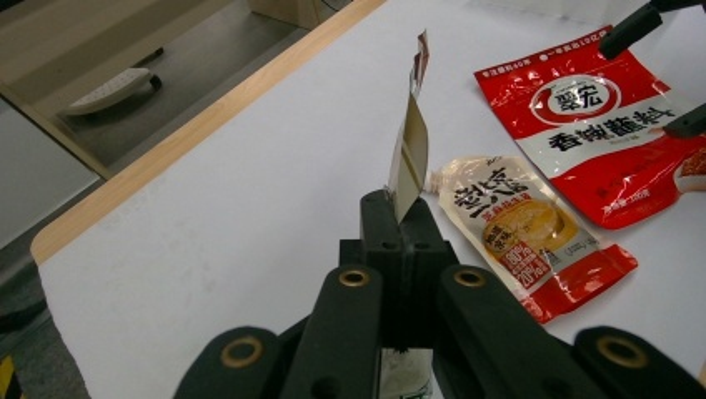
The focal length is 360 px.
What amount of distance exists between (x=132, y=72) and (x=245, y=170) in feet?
5.367

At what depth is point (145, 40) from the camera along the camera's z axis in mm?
1256

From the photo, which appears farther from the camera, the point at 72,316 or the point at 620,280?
the point at 72,316

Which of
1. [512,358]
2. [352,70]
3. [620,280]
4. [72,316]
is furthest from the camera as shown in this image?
[352,70]

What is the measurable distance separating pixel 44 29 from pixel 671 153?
57.83 inches

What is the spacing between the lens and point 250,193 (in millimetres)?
387

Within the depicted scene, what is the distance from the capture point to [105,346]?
1.033 feet

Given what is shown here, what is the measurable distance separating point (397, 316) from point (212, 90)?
69.16 inches

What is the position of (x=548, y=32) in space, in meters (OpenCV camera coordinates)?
(0.242, -0.207, 0.444)

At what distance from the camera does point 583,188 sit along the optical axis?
0.294 metres

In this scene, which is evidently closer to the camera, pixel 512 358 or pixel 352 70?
pixel 512 358

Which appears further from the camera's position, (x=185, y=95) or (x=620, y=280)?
(x=185, y=95)

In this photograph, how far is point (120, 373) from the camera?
0.298 meters

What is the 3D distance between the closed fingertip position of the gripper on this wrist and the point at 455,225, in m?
0.216

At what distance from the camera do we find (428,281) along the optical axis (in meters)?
0.082

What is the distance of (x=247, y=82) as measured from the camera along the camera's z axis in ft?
1.816

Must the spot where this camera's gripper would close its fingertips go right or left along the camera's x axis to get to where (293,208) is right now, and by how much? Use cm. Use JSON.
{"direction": "left", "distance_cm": 6.9}

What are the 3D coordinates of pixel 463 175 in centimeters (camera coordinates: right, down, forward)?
(10.2, -2.2, 33.4)

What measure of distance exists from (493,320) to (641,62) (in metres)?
0.459

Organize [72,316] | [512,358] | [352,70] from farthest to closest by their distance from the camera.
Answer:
[352,70], [72,316], [512,358]

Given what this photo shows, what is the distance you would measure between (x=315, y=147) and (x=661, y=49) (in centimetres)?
38.9

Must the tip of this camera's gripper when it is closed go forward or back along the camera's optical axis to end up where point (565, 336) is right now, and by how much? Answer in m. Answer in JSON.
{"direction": "forward", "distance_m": 0.133}

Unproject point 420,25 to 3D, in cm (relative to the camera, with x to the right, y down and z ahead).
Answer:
(9.5, -24.7, 51.1)

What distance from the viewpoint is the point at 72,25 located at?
109.6 centimetres

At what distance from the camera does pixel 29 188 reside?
1176 mm

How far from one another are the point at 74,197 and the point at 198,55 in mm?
940

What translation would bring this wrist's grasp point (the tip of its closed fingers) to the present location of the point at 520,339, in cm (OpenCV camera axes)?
(1.6, 1.4, -5.8)
